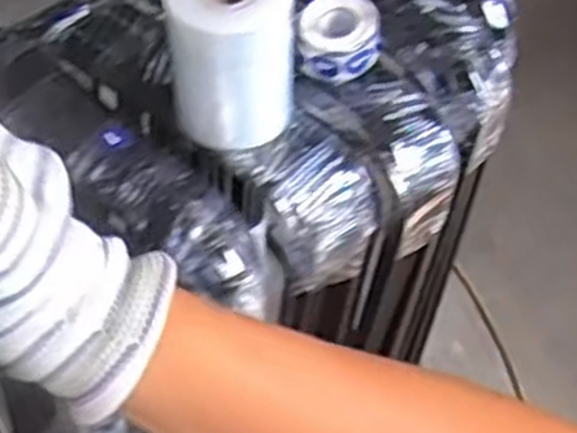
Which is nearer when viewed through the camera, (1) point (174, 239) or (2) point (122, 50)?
(1) point (174, 239)

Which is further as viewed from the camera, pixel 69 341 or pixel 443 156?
pixel 443 156

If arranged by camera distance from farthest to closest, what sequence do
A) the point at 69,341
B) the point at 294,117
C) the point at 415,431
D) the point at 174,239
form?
1. the point at 294,117
2. the point at 174,239
3. the point at 415,431
4. the point at 69,341

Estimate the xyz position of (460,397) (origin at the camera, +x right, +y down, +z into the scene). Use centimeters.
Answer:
(5.2, 5.5, 29.0)

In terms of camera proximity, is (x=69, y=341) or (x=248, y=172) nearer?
(x=69, y=341)

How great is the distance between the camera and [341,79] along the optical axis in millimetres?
701

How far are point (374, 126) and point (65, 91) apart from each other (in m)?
0.23

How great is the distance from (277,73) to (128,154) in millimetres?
118

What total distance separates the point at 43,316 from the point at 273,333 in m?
0.07

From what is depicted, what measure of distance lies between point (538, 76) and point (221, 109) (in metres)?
1.31

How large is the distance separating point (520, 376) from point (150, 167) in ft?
3.15

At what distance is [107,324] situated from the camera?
237 mm

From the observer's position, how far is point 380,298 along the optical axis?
2.426 ft

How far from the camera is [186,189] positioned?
65.8 centimetres

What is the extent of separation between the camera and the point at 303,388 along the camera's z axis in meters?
0.26

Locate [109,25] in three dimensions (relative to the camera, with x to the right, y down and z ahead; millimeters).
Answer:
(-143, -153, 774)

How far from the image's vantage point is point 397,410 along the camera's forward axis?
0.27 m

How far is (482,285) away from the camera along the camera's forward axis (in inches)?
61.04

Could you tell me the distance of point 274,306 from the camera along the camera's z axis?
2.359 feet

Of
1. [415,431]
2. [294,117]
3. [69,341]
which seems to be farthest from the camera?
[294,117]

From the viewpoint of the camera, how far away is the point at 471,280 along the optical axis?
1.56 m

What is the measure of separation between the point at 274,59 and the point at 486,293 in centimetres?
97.7

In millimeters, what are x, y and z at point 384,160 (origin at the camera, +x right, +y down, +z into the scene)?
(67, -39, 683)
